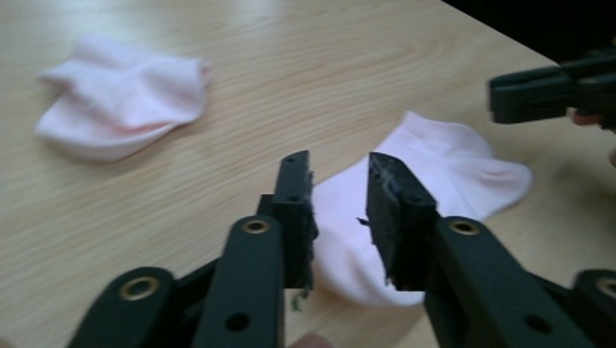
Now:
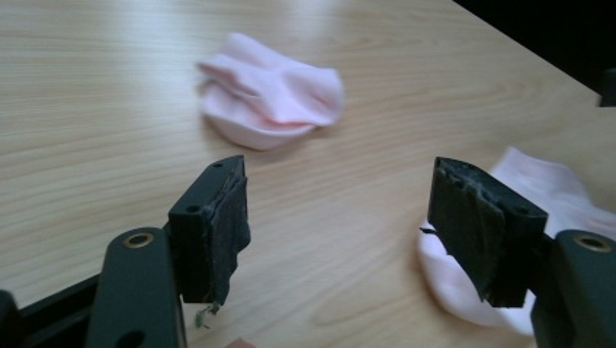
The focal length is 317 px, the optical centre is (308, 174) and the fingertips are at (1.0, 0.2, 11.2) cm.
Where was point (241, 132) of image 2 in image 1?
[80, 147]
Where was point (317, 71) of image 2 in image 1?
[178, 64]
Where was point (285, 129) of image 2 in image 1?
[138, 134]
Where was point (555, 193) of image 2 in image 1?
[451, 152]
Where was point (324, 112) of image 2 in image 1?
[187, 107]
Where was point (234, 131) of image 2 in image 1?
[72, 147]
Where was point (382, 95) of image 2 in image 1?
[270, 76]
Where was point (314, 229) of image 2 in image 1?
[162, 239]
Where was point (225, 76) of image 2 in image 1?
[64, 86]
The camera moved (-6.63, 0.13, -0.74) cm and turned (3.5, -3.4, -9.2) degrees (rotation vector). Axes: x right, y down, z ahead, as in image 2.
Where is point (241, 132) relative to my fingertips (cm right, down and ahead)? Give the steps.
Same point in image 1: (80, 147)
Lens distortion: small
Corrected for the turn = (80, 147) rotated by (-3.5, 3.4, 9.2) degrees = (114, 134)
Shift in x = 114 - 241 = -127 px
Pixels from centre = 114 - 308 = -194 px
Depth = (focal length · move right - pixels from centre · move ahead) / shift = (317 · (-6.63) - (-194) · (-0.74)) / (-127) = (-2101.71 - 143.56) / (-127) = -2245.27 / (-127) = 17.7 cm
Right of the camera = (x - centre x) · depth / focal length = (241 - 308) · 17.7 / 317 = -3.7 cm
Down from the camera = (y - centre y) · depth / focal length = (132 - 174) · 17.7 / 317 = -2.3 cm
From the fingertips = (right, down, depth) - fingertips = (-3.7, -2.3, 17.7) - (1.0, 0.2, 11.2) = (-4.7, -2.5, 6.5) cm
Between the fingers? no
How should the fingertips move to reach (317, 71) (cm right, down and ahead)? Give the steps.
Same point in image 1: (178, 64)
Lens distortion: small
Corrected for the turn = (178, 64) rotated by (-3.5, 3.4, 9.2) degrees = (219, 70)
Shift in x = 219 - 317 = -98 px
Pixels from centre = 219 - 308 = -89 px
Depth = (focal length · move right - pixels from centre · move ahead) / shift = (317 · (-6.63) - (-89) · (-0.74)) / (-98) = (-2101.71 - 65.86) / (-98) = -2167.57 / (-98) = 22.1 cm
Right of the camera = (x - centre x) · depth / focal length = (317 - 308) · 22.1 / 317 = 0.6 cm
Down from the camera = (y - centre y) · depth / focal length = (71 - 174) · 22.1 / 317 = -7.2 cm
From the fingertips = (right, down, depth) - fingertips = (0.6, -7.2, 22.1) - (1.0, 0.2, 11.2) = (-0.4, -7.4, 10.9) cm
Between the fingers? no
